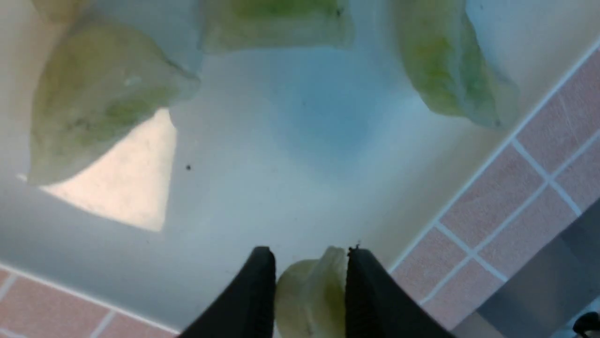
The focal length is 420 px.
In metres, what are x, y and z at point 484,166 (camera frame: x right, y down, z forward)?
(0.069, -0.003, 0.159)

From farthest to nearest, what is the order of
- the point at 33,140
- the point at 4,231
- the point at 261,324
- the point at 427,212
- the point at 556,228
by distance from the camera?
the point at 556,228 → the point at 427,212 → the point at 4,231 → the point at 33,140 → the point at 261,324

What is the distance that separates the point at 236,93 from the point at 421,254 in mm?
113

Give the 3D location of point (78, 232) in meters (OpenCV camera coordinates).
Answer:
(-0.077, 0.020, 0.147)

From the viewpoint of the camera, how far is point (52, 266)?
14.6cm

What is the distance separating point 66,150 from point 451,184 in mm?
132

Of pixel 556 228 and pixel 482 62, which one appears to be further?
pixel 556 228

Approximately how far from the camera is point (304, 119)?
0.489ft

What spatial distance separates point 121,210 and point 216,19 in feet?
0.239

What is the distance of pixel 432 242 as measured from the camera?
19.3cm

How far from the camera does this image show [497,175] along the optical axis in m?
0.184

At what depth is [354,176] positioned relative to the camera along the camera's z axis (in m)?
0.164

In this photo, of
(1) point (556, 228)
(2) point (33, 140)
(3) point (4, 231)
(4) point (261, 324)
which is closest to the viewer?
(4) point (261, 324)

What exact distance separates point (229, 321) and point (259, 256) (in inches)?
1.16

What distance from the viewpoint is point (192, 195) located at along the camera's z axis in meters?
0.152

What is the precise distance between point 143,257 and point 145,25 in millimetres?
82

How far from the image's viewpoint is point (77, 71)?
108 mm

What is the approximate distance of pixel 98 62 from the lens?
10.6 centimetres

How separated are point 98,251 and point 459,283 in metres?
0.163

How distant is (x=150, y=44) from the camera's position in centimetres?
11.0

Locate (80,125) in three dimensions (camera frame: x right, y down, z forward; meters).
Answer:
(-0.060, -0.013, 0.115)

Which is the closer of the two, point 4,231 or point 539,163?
point 4,231

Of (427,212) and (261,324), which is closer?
(261,324)
